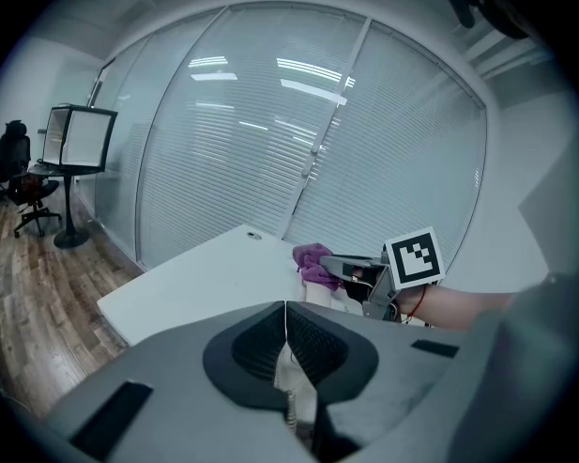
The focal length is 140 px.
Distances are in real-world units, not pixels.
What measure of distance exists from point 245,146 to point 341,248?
0.675 meters

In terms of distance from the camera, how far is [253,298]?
0.890 ft

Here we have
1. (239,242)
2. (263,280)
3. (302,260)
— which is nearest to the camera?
(302,260)

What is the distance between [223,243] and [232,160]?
17.08 inches

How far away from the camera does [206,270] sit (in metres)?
0.287

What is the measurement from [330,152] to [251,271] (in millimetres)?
583

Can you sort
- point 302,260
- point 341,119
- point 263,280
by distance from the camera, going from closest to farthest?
1. point 302,260
2. point 263,280
3. point 341,119

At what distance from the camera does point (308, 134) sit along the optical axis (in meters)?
0.558

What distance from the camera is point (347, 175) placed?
0.595m

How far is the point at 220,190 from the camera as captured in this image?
0.654 meters

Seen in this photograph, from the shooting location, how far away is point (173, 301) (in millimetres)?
180

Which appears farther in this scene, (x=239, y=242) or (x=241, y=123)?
(x=241, y=123)

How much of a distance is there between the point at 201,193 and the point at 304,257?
676mm

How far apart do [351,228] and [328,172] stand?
0.933 feet

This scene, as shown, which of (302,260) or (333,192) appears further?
(333,192)

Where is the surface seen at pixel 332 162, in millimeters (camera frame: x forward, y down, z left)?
(587, -312, -194)

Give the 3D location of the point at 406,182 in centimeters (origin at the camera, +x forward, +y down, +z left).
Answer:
(56.8, -24.0, -57.9)

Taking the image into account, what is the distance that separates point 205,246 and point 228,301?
0.205m

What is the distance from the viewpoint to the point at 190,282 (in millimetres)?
236

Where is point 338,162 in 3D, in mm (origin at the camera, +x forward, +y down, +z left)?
(585, -312, -220)

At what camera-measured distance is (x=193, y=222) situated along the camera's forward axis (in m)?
0.711

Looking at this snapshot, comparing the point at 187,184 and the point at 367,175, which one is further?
the point at 187,184

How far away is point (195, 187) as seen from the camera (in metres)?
0.662
